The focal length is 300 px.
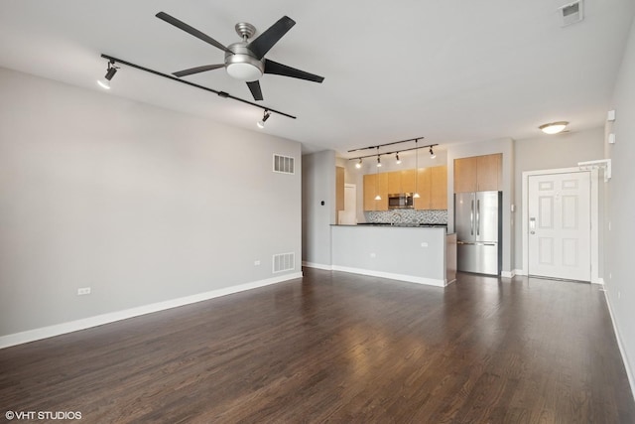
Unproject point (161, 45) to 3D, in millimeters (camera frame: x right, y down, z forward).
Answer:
(-1464, -1562, 2766)

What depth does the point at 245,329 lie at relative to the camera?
3547 mm

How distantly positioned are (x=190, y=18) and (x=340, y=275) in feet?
17.6

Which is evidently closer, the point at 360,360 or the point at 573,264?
the point at 360,360

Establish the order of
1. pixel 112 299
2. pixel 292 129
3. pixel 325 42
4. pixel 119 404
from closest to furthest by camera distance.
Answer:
1. pixel 119 404
2. pixel 325 42
3. pixel 112 299
4. pixel 292 129

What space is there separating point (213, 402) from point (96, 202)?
2.99m

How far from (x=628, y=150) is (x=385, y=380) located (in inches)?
114

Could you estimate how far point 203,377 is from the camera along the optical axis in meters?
2.48

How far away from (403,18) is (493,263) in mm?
5728

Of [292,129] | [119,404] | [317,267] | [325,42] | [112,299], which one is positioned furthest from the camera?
[317,267]

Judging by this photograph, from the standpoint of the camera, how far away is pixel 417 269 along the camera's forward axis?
19.3ft

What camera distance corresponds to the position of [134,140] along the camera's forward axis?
13.3ft

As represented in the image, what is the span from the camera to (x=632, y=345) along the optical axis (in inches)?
91.7

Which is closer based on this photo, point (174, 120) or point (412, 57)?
point (412, 57)

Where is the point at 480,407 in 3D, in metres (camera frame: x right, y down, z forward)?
(1.15, 1.37, 2.08)

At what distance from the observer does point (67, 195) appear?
3529mm

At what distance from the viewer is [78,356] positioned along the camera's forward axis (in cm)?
289

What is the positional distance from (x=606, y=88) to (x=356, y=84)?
3144 mm

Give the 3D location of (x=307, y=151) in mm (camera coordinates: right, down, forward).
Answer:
(-266, -1544, 7531)

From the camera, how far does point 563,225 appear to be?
5.91 m

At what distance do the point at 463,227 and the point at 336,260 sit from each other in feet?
9.89

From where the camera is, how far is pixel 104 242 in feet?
12.4

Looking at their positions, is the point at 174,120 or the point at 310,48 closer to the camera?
the point at 310,48
